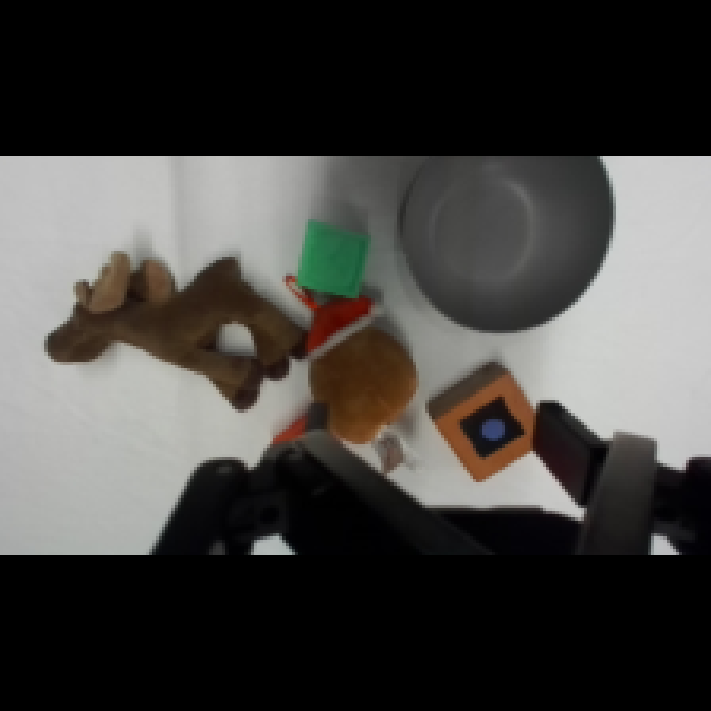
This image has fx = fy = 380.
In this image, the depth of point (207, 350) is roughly 36.2 cm.
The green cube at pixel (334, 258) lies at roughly 33.6 cm from the camera.
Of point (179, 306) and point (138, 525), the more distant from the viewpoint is point (138, 525).
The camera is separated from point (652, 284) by 39.7 cm.
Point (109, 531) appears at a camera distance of 44.7 cm.
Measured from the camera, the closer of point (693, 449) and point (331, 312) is point (331, 312).
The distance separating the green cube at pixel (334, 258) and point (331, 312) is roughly 5.0 cm.
